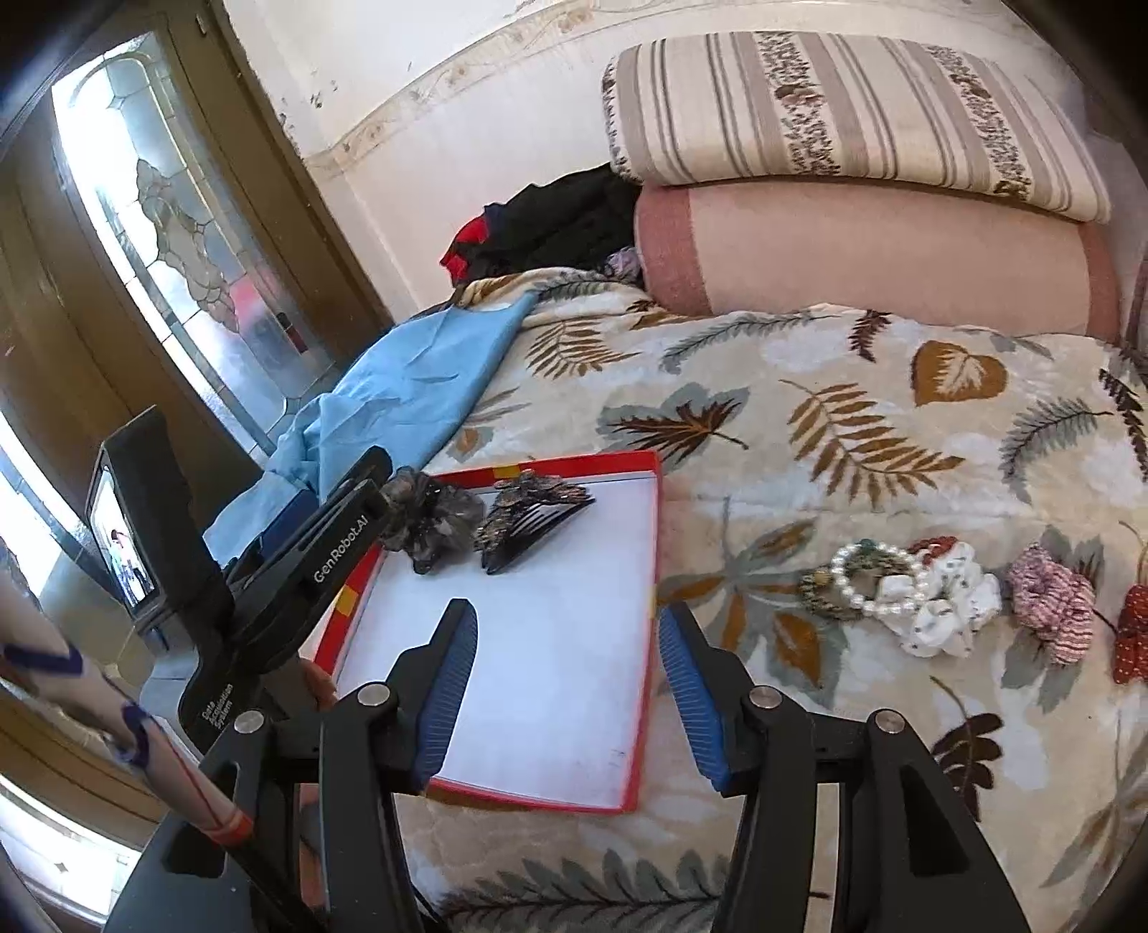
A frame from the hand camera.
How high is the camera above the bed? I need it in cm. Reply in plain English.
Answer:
The camera is 26.3 centimetres above the bed.
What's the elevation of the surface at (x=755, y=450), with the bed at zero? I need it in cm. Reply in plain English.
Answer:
Measured up from the bed, the surface at (x=755, y=450) is at 0.0 centimetres.
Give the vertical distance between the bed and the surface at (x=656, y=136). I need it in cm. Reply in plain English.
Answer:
Relative to the bed, the height of the surface at (x=656, y=136) is 24.4 centimetres.
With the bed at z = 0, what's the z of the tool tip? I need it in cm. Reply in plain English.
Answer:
The tool tip's height over the bed is 15.0 centimetres.
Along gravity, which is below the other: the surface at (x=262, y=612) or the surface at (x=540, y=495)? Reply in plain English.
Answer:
Of the surface at (x=262, y=612) and the surface at (x=540, y=495), the surface at (x=540, y=495) is lower.
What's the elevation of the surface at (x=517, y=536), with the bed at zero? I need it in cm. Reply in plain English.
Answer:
Measured up from the bed, the surface at (x=517, y=536) is at 3.1 centimetres.
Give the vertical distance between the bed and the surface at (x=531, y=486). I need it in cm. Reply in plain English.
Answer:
The surface at (x=531, y=486) is 5.0 centimetres above the bed.
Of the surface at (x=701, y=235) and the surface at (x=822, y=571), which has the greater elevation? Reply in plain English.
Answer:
The one that's higher is the surface at (x=701, y=235).
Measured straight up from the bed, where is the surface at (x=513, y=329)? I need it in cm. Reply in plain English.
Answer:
Measured up from the bed, the surface at (x=513, y=329) is at 2.9 centimetres.
